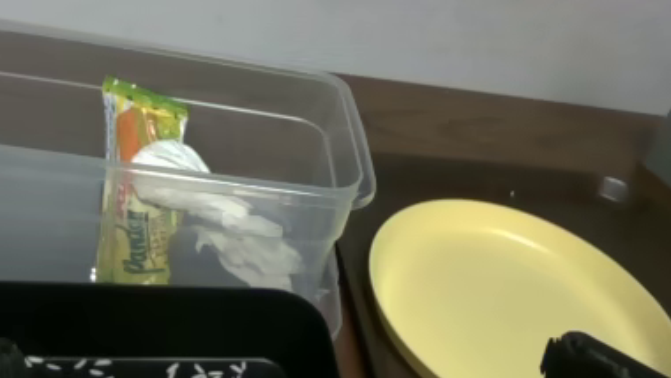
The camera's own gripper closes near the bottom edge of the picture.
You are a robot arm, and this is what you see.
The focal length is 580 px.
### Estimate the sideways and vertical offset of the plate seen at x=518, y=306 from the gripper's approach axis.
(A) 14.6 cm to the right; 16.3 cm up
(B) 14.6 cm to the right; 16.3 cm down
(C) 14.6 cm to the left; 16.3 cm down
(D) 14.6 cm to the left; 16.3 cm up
(B) 14.6 cm to the right; 16.3 cm down

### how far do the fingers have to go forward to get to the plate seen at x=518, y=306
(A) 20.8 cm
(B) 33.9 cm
(A) 20.8 cm

